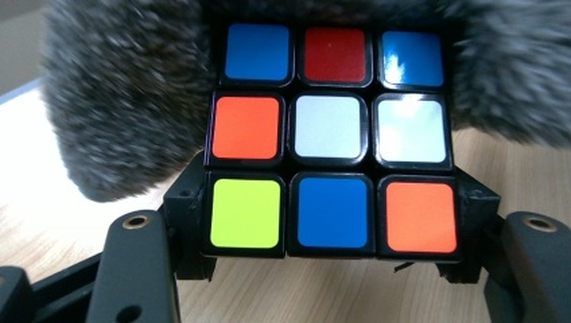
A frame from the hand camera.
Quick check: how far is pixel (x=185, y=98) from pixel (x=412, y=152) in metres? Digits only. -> 0.07
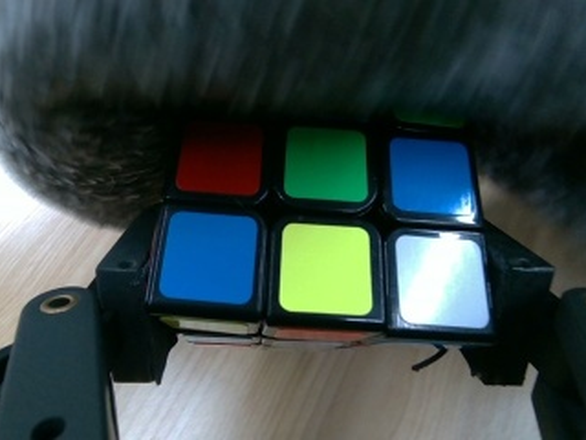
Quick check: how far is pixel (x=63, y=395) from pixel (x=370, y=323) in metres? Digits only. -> 0.05
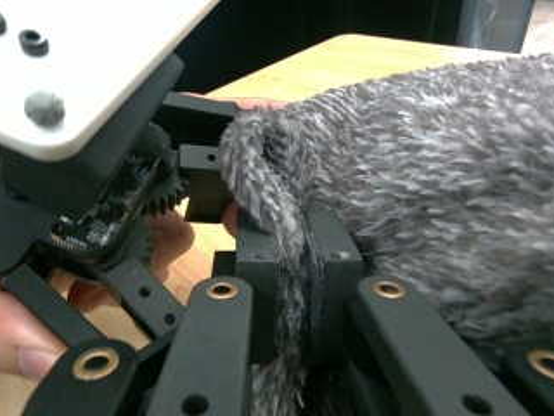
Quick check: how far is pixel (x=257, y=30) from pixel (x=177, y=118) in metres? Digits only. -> 1.26
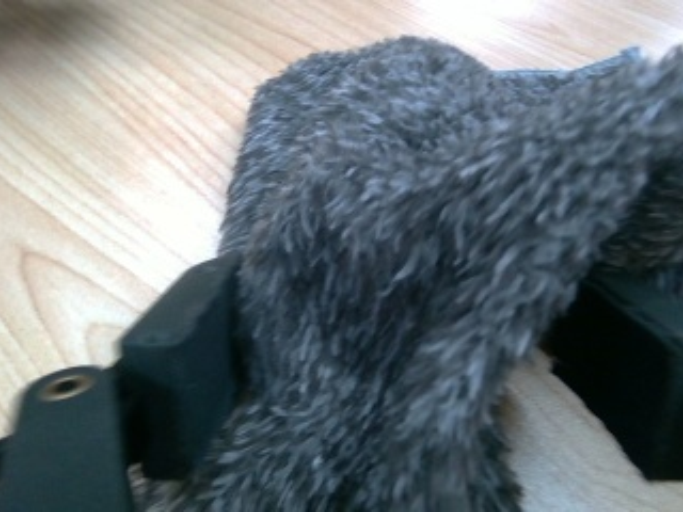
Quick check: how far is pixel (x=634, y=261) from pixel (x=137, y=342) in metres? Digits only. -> 0.08
